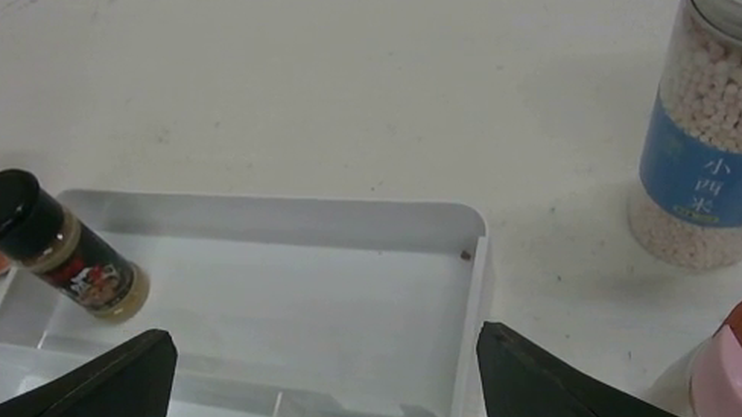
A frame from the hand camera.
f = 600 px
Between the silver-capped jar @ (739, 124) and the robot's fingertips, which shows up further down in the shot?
the robot's fingertips
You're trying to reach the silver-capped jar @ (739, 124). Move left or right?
right
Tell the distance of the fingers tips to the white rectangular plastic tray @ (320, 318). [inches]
about 6.9in
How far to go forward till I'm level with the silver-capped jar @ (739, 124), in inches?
about 3.2in
